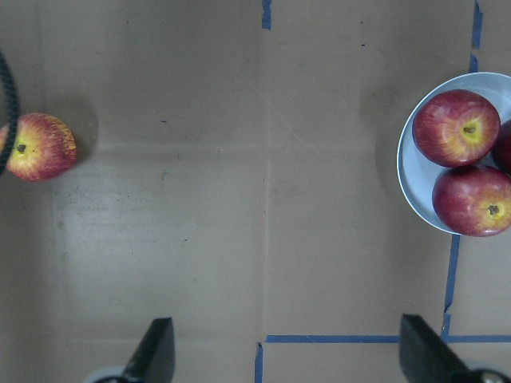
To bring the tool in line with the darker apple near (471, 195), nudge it right.
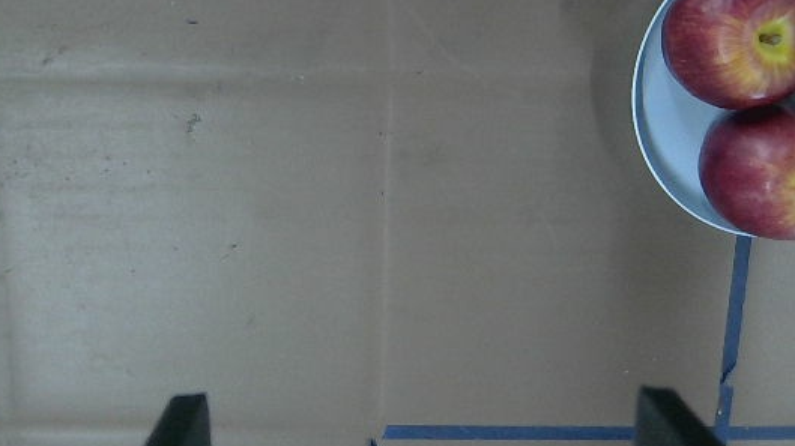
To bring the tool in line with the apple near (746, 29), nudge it right.
